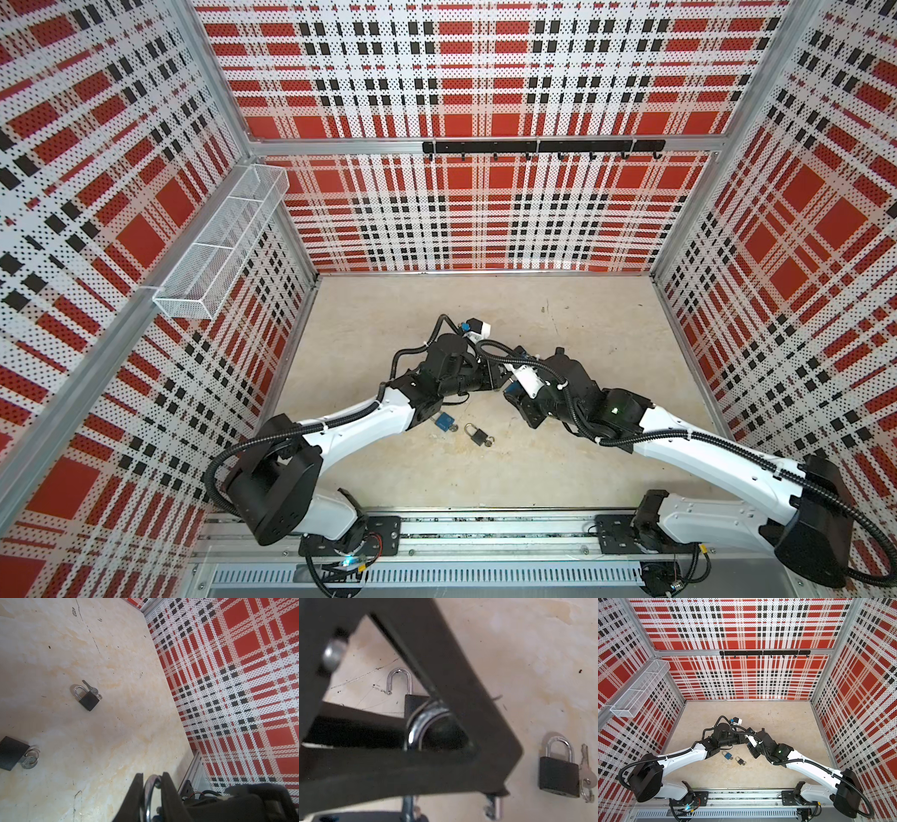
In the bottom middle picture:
the tabletop seen at (572,615) depth (from camera) (cm): 39.0
lens-to-pixel (505,605) distance (cm): 37.2
the tabletop seen at (572,615) to pixel (308,700) dist (cm): 39.1
